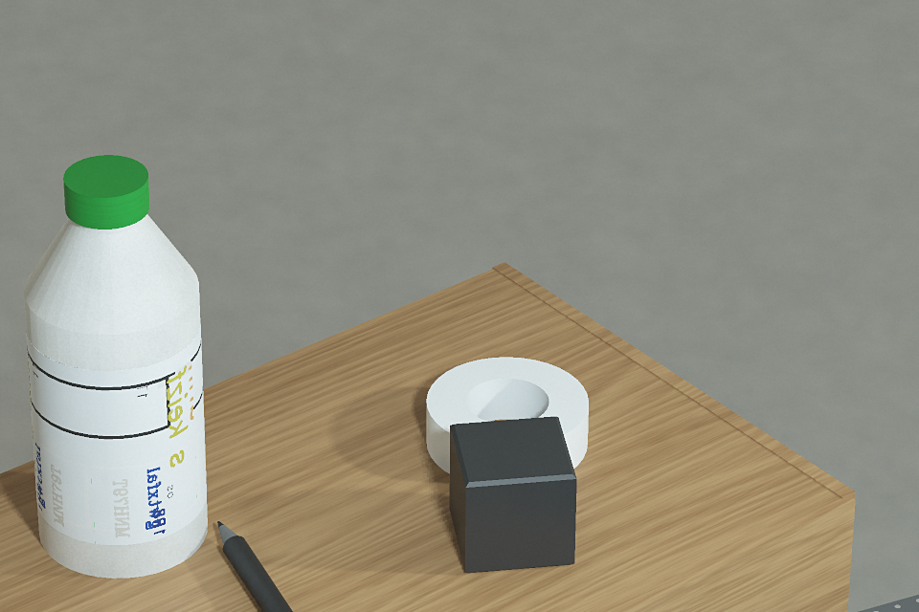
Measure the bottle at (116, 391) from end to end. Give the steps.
Real size ~ 16.0 cm
Endpoints: (103, 155), (127, 578)
Apparent size = sqrt((127 - 103)**2 + (578 - 155)**2) = 424 px
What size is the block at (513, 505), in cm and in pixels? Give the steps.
Real size ~ 5.6 cm
Endpoints: (507, 419), (519, 568)
Apparent size = sqrt((519 - 507)**2 + (568 - 419)**2) = 149 px
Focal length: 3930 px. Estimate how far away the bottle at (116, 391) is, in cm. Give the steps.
Depth = focal length * real size / apparent size = 3930 * 16.0 / 424 = 148.3 cm
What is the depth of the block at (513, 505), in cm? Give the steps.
Depth = focal length * real size / apparent size = 3930 * 5.6 / 149 = 147.7 cm
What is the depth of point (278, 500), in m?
1.486
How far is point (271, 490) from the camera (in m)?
1.492
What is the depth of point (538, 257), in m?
3.929
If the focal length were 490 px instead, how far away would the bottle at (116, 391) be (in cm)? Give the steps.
Depth = focal length * real size / apparent size = 490 * 16.0 / 424 = 18.5 cm
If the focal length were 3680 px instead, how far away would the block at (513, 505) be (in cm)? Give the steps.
Depth = focal length * real size / apparent size = 3680 * 5.6 / 149 = 138.3 cm
